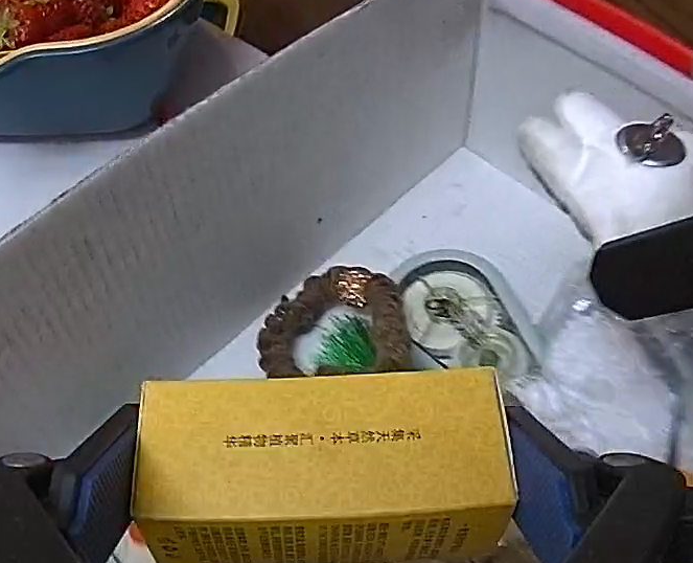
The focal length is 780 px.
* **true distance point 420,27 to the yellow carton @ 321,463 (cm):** 19.0
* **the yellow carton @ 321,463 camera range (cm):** 13.8
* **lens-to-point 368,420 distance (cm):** 14.4
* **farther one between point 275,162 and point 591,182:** point 275,162
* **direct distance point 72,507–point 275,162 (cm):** 17.2
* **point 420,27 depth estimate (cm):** 27.8
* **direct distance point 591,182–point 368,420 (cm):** 8.1
